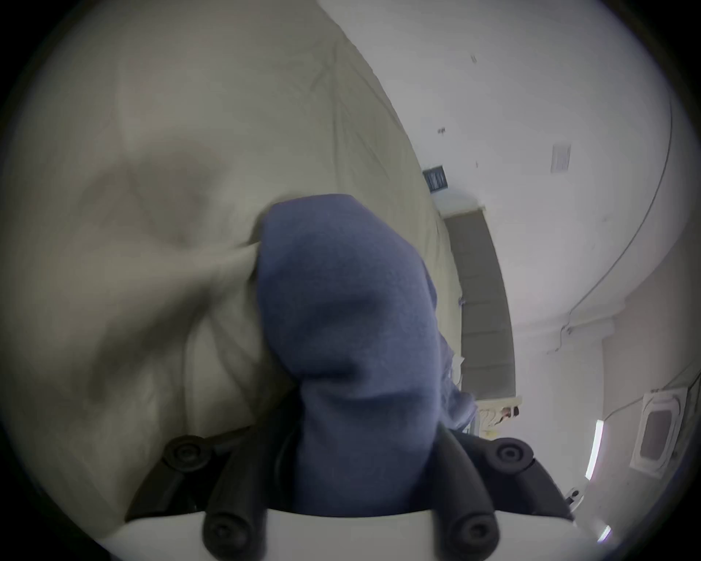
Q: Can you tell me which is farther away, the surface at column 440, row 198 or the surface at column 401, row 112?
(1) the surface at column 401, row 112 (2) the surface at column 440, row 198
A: (2)
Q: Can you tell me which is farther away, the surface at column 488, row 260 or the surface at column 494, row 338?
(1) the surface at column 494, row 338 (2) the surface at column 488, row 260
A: (2)
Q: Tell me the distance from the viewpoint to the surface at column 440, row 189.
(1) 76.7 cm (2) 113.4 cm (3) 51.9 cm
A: (2)
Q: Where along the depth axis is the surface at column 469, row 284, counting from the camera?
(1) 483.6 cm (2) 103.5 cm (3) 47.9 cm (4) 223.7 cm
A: (2)
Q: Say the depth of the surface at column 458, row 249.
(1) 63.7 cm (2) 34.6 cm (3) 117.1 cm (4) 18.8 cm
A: (3)
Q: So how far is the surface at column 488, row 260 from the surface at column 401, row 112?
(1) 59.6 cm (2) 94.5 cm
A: (2)
